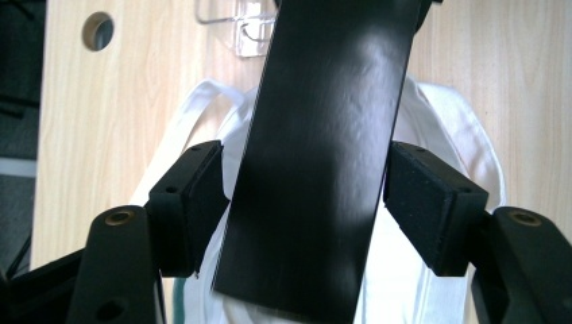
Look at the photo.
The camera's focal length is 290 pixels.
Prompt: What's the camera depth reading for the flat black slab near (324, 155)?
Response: 9.2 centimeters

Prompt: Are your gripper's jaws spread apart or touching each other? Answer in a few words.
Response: Spread apart

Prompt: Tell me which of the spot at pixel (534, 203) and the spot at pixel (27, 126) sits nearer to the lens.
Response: The spot at pixel (534, 203)

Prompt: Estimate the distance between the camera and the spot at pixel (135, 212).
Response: 7.2 centimeters

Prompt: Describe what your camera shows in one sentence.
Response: A glossy black rectangular object is between two black gripper jaws, above a white fabric item on a light wooden table, with a clear plastic container near the top.

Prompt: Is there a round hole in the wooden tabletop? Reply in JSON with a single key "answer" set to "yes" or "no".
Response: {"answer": "yes"}

